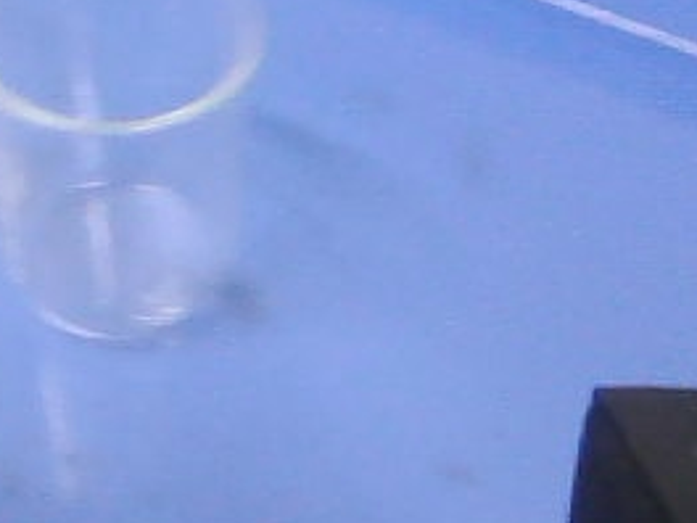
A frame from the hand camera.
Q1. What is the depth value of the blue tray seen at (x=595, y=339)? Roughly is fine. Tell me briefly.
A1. Somewhere near 254 mm.

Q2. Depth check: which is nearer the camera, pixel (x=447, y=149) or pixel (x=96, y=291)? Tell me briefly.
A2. It looks like pixel (x=96, y=291) is nearer.

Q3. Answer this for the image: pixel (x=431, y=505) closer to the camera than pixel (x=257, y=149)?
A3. yes

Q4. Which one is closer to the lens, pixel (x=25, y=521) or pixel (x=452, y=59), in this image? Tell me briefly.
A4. Pixel (x=25, y=521).

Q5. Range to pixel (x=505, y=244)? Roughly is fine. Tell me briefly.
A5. I'd say 266 mm.

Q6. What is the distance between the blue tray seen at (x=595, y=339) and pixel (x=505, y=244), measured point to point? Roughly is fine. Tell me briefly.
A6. Somewhere around 26 mm.

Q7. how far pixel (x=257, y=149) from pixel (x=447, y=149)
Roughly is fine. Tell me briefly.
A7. Around 40 mm.

